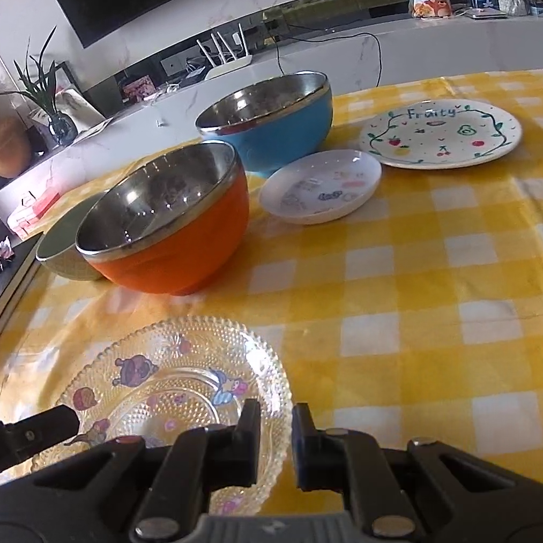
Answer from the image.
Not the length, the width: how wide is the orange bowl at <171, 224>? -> Roughly 106 millimeters
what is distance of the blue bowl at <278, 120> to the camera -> Roughly 278 millimeters
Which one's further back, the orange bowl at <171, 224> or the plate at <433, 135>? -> The plate
